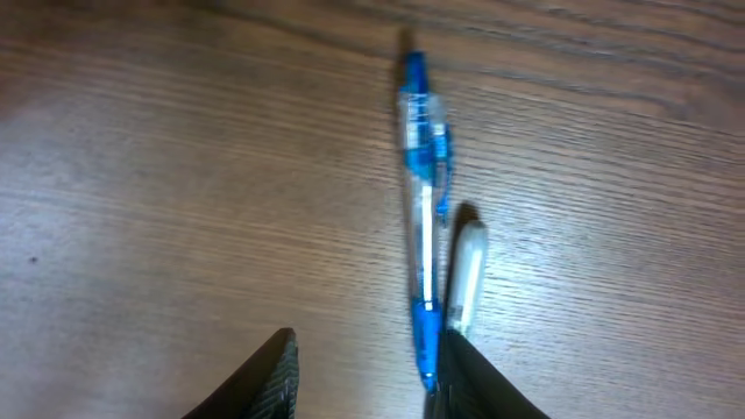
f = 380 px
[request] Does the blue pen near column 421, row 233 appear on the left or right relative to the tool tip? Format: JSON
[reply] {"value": "right"}
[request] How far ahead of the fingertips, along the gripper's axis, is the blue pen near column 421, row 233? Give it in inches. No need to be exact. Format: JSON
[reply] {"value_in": 2}
